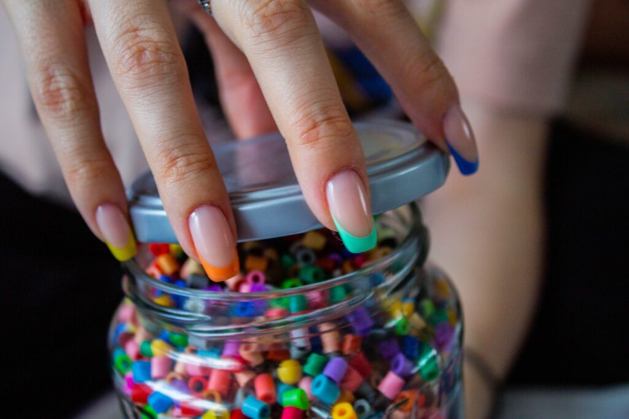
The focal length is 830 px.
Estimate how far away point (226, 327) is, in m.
0.178
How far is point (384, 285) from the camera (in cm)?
18.4
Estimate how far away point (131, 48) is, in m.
0.170
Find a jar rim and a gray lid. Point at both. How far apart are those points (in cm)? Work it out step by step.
Jar rim: at (373, 267), depth ≈ 18.0 cm
Gray lid: at (282, 191), depth ≈ 16.5 cm
Difference across the image ≈ 2.5 cm
Depth difference = 18.0 - 16.5 = 1.5 cm
Total distance = √(difference across the image² + depth difference²) = √(2.5² + 1.5²) = 2.9 cm
